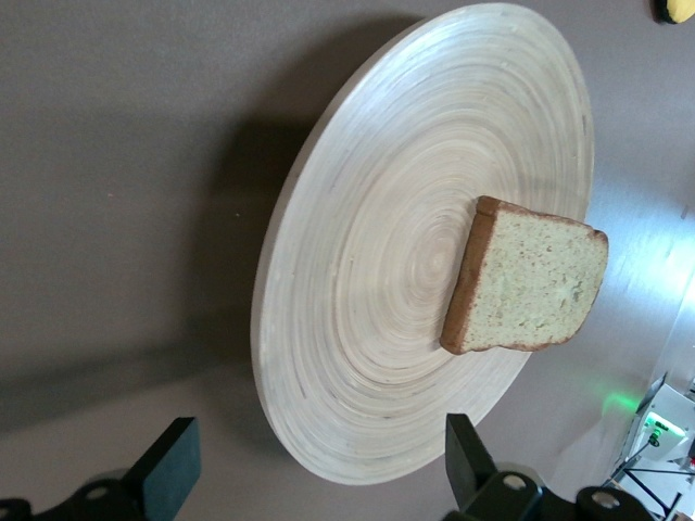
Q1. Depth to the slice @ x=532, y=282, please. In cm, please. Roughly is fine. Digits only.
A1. 32

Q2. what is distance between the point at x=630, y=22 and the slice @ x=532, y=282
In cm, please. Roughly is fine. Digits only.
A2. 26

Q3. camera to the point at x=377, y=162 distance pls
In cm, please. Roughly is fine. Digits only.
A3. 21

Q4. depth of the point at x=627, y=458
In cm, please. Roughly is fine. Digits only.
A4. 107

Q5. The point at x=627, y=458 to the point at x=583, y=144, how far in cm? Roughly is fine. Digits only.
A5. 110

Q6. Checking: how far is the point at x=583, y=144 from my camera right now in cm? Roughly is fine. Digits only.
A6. 31

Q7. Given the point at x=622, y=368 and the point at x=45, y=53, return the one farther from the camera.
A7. point at x=622, y=368

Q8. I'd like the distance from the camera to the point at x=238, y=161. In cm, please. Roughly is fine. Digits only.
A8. 19

